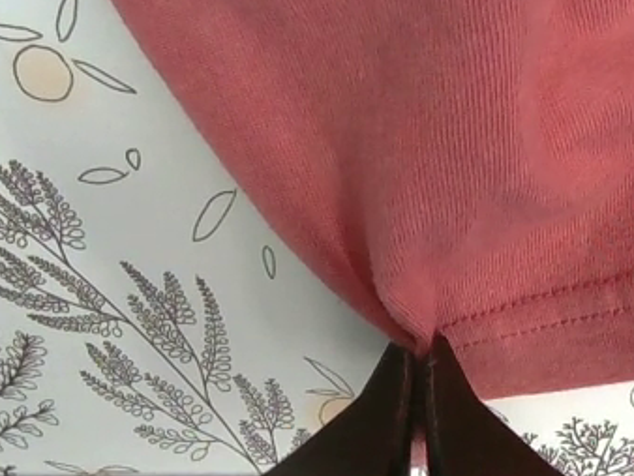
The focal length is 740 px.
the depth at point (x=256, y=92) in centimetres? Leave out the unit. 12.1
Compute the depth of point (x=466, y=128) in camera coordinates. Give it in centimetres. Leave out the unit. 11.4
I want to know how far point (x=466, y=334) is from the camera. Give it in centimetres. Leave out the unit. 13.9
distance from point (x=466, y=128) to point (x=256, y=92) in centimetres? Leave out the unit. 3.4
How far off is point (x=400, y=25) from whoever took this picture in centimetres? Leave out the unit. 11.0
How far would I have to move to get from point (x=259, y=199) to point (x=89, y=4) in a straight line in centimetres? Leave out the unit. 3.9
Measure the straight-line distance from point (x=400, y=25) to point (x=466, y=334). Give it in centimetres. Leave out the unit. 6.0
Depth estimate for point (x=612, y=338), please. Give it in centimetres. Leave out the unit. 13.3
